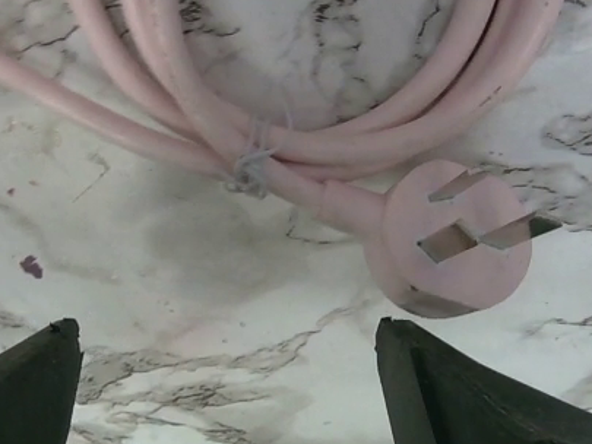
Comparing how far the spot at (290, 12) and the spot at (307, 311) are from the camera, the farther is the spot at (307, 311).
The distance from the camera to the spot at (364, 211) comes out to 135 millimetres.
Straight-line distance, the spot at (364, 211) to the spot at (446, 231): 19 millimetres.
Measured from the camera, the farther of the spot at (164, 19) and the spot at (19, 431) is the spot at (164, 19).
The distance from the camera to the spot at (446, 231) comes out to 130 millimetres.
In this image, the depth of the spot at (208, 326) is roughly 195 millimetres.
